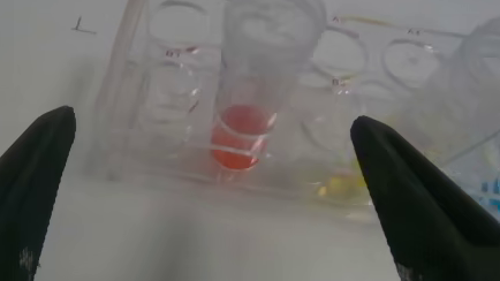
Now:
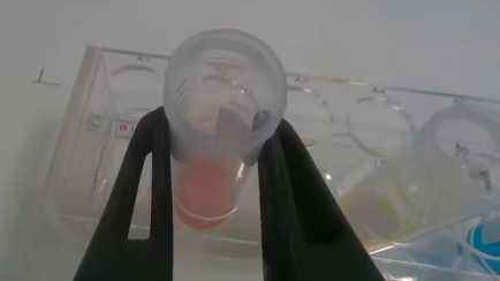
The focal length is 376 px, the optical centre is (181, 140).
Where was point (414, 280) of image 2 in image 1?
hidden
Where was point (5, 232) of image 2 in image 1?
hidden
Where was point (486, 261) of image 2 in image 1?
out of view
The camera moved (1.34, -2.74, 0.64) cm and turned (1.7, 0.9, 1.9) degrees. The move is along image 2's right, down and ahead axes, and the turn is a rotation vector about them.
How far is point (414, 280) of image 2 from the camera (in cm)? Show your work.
Match in image 1: hidden, so can't triangulate
Depth ≈ 20.2 cm
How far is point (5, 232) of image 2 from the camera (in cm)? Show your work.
Match in image 1: hidden, so can't triangulate
Depth ≈ 20.9 cm
